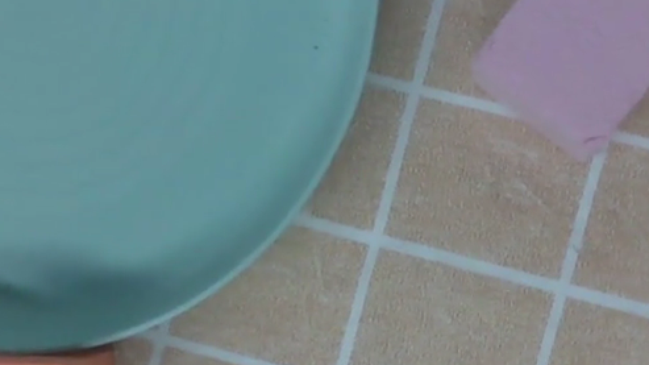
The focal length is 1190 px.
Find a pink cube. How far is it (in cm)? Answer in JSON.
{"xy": [589, 38], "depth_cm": 26.3}
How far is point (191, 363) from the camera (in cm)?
31.4
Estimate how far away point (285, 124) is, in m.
0.306
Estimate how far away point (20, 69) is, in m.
0.320
